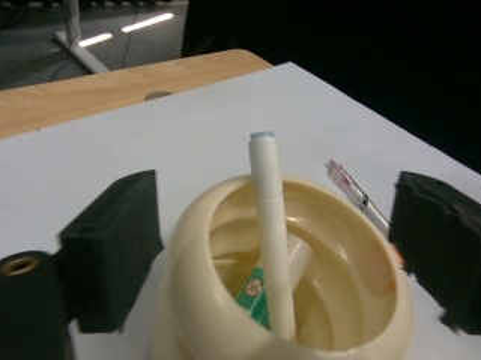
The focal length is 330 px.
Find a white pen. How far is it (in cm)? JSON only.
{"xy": [263, 152], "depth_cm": 13.5}
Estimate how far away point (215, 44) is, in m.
1.394
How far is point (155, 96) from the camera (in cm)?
39.8
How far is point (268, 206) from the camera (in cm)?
13.8
